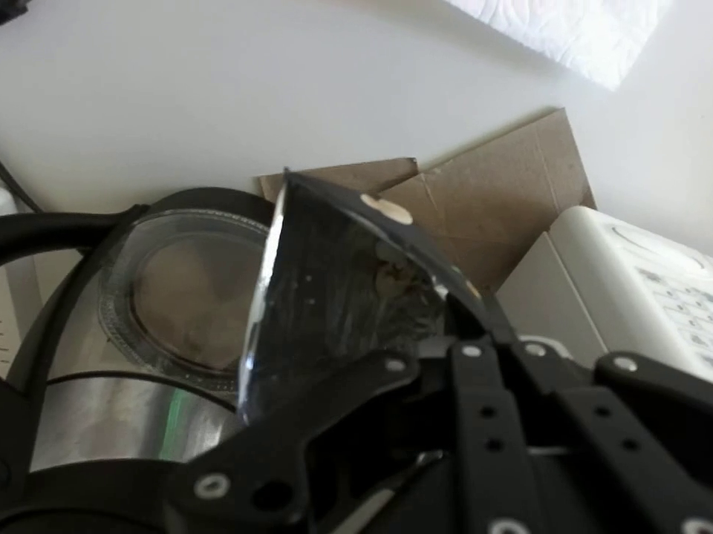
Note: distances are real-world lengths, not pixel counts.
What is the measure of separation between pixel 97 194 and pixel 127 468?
0.22 meters

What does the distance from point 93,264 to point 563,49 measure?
27.5cm

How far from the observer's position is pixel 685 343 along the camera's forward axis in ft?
0.79

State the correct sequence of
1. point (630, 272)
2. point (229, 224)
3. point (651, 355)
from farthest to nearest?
1. point (229, 224)
2. point (630, 272)
3. point (651, 355)

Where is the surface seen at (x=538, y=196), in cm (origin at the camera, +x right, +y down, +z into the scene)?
(12.0, -4.6, 35.7)

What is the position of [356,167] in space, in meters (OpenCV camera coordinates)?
(0.000, -0.065, 0.353)

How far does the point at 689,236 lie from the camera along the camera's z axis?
37.1 centimetres

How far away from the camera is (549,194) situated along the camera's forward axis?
0.36m

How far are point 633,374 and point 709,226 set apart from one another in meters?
0.32

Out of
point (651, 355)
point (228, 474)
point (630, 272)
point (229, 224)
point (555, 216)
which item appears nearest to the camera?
point (228, 474)

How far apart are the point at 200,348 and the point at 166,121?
0.515ft

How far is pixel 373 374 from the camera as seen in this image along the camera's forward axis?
0.12 metres

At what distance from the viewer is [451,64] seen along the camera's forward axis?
31.6cm

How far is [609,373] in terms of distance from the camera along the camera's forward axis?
11.6cm

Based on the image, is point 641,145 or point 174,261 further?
point 641,145

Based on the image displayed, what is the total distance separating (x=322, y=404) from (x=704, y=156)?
0.34 meters

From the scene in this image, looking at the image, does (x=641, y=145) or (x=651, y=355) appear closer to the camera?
(x=651, y=355)

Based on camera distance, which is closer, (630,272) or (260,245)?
(630,272)

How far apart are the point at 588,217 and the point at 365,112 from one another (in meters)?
0.15

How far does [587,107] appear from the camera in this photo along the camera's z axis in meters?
0.33

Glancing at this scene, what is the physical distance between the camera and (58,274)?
0.40 metres

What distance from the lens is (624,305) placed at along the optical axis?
0.864ft

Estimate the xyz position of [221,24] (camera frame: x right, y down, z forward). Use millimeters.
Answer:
(-76, -137, 308)
